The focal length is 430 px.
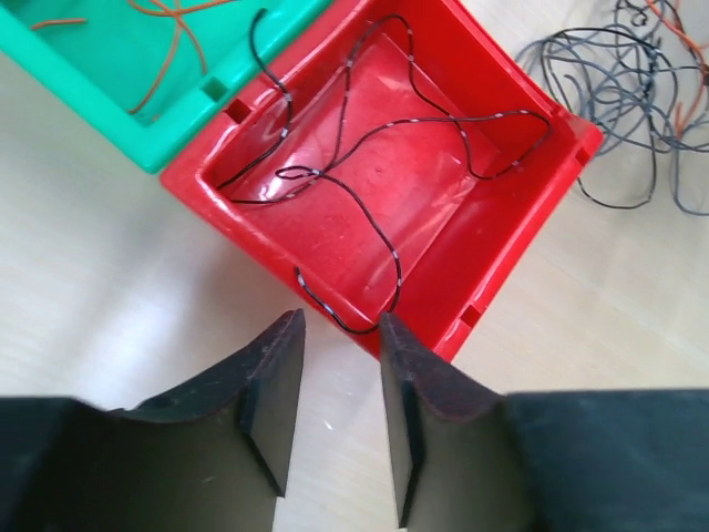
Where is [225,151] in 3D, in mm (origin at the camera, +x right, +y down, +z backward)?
(-49, -45, -159)

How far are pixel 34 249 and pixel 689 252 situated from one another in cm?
39.8

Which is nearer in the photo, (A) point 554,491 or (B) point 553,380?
(A) point 554,491

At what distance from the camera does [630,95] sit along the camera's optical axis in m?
0.299

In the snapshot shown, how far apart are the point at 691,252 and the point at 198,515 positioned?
0.364 meters

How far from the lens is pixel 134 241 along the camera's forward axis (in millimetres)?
201

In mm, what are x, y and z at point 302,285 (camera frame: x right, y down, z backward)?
(-20, 5, -161)

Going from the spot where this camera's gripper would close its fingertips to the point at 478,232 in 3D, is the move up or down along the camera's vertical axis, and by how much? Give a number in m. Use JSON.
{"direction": "up", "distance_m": 0.036}

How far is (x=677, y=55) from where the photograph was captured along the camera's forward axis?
31.4 centimetres

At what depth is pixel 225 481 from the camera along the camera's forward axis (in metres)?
0.064

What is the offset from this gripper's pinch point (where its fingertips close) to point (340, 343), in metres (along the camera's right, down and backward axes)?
(-0.003, 0.021, -0.078)

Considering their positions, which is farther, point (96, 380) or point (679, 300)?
point (679, 300)

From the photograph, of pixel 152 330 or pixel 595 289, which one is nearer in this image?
pixel 152 330

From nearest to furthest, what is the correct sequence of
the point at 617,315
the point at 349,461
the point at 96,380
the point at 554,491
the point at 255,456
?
1. the point at 554,491
2. the point at 255,456
3. the point at 96,380
4. the point at 349,461
5. the point at 617,315

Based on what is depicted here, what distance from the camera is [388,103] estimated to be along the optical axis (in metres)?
0.238

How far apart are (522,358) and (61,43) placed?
0.287 m

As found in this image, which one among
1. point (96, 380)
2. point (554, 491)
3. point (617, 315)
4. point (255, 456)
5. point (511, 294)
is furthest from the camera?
point (617, 315)

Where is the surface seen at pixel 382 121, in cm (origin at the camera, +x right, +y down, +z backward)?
(1.4, -8.2, -23.6)

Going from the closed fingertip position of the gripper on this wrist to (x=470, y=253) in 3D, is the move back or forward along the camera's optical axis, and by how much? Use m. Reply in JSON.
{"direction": "forward", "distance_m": 0.054}

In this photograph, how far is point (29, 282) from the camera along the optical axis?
18.8cm

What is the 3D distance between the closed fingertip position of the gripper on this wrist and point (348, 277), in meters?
0.079

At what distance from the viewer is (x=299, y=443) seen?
0.717 feet

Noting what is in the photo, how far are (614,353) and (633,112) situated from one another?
16.7cm

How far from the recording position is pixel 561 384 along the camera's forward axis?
268 millimetres

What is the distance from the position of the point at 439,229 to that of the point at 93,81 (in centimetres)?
18.4

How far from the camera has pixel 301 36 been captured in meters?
0.171
